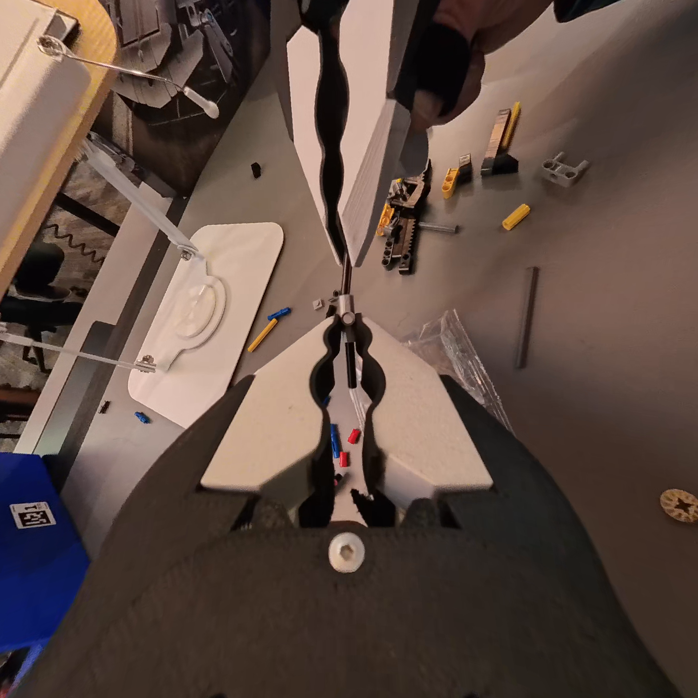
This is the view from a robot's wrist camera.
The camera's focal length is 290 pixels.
[request] Quick one: the surface at (265, 207) or the grey table at (566, 340), which is farther out from the camera?
[reply] surface at (265, 207)
[request] Tell me how far it is between the black pin at (350, 364) and the grey table at (566, 340). Report lengths in inches.
[reply] 4.9
[request] Range to the surface at (54, 55)? Report lengths in inches.
[reply] 6.8
[request] What depth would a depth sensor at the camera report for the black pin at (350, 364)? Report lengths in inches.
[reply] 5.9
[request] Say how far the surface at (295, 295) is from the small grey connector at (347, 308). Report lengths in inches.
[reply] 5.4
